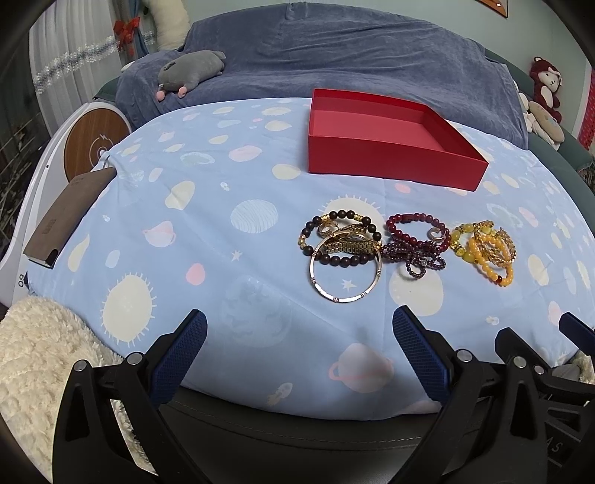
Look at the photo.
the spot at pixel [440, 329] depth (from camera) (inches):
5.5
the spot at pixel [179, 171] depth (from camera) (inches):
11.1
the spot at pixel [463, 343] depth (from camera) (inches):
5.1
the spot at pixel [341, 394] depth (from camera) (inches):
4.6
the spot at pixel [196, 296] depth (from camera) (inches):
6.4
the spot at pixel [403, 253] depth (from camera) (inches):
7.2
